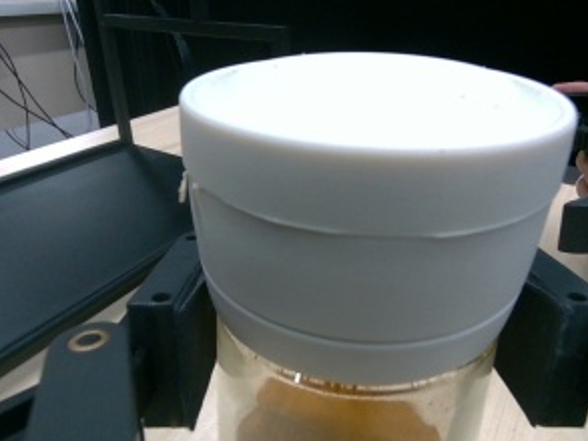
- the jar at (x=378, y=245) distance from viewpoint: 4 centimeters
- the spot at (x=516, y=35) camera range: 87 centimeters
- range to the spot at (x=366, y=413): 6 centimeters
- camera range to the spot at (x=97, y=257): 29 centimeters
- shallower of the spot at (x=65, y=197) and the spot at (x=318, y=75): The spot at (x=318, y=75)
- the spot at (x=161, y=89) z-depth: 142 centimeters
